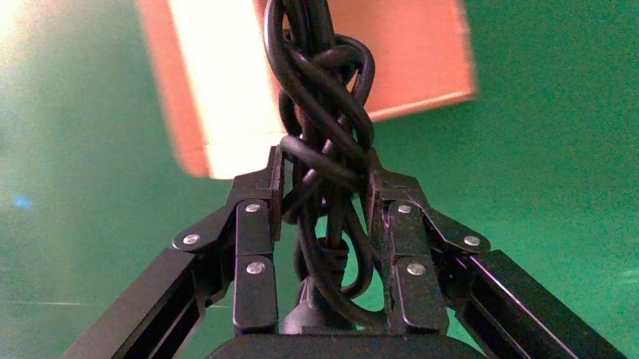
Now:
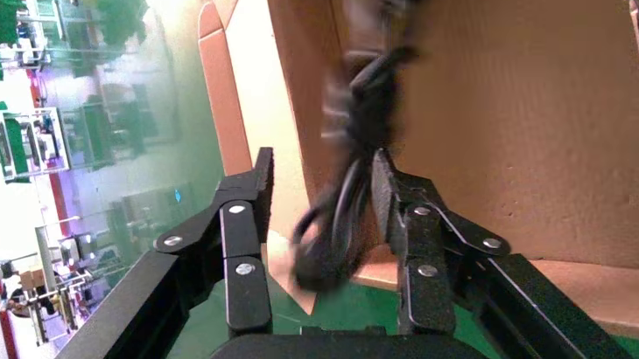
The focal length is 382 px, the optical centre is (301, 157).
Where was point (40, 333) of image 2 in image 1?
out of view
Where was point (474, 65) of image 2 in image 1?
[379, 1]
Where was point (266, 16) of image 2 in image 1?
out of view
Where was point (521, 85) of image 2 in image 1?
[403, 11]
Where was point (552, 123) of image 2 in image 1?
[418, 30]
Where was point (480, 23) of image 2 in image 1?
out of view
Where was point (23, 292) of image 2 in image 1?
out of view
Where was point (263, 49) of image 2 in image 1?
out of view
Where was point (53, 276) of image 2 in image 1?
out of view
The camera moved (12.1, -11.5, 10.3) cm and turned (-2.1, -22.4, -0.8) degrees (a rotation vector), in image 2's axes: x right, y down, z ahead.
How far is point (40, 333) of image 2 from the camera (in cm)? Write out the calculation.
Same point in image 1: out of view, so can't triangulate
Estimated depth ≈ 578.2 cm
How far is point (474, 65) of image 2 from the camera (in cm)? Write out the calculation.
Same point in image 1: (379, 1)
Lens distortion: small
Without the rotation = (379, 1) rotated by (2.1, 22.4, 0.8) degrees = (564, -44)
Disparity in y = -44 - 65 = -109 px
Pixels from centre = -44 - 157 = -201 px
Depth = (focal length · move down - pixels from centre · move ahead) / disparity = (382 · (-11.5) - (-201) · 10.3) / (-109) = (-4393 - (-2070.3)) / (-109) = -2322.7 / (-109) = 21.3 cm
